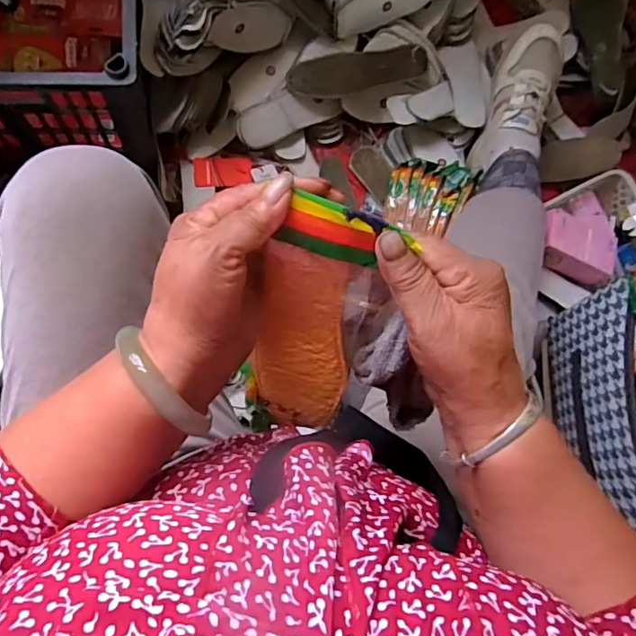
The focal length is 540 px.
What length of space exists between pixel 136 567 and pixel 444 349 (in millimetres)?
177

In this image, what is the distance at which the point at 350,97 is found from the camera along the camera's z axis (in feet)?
2.865

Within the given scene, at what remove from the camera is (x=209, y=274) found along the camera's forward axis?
0.264 m

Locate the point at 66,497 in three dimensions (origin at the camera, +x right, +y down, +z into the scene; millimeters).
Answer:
(-132, 93, 264)

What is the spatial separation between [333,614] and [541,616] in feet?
0.297

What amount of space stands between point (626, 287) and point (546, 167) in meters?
0.409

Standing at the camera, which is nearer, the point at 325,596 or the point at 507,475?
the point at 325,596

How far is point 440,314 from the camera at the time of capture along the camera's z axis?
0.928 feet

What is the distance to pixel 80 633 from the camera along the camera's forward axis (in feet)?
0.595

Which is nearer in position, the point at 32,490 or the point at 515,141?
the point at 32,490

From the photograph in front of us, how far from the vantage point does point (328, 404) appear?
38.0cm

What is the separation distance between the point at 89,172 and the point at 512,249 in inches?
19.27

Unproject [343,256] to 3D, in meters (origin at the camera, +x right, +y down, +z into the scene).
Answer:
(0.013, -0.033, 0.298)

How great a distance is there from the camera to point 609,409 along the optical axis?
0.604 metres

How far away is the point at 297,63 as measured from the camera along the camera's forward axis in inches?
33.83

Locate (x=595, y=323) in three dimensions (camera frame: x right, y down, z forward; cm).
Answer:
(32.1, 0.9, 66.1)

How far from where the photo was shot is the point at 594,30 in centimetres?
96.1

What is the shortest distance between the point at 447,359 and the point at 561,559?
12.3 cm

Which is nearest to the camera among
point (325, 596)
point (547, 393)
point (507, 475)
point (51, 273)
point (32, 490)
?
point (325, 596)

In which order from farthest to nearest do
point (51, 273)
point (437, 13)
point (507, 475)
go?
point (437, 13)
point (51, 273)
point (507, 475)

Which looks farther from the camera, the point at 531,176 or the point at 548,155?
the point at 548,155

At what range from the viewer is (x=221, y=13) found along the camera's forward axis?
0.737 metres

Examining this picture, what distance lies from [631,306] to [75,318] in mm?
556
